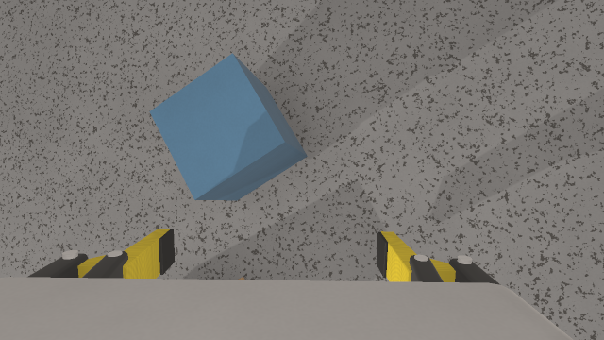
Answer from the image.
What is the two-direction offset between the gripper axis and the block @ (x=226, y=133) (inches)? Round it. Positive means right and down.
-1, -2
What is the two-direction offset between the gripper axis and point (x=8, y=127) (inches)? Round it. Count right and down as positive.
-7, -2
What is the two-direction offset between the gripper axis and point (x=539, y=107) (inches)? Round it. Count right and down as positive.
5, -2
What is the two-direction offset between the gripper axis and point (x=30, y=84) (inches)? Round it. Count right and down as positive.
-7, -3
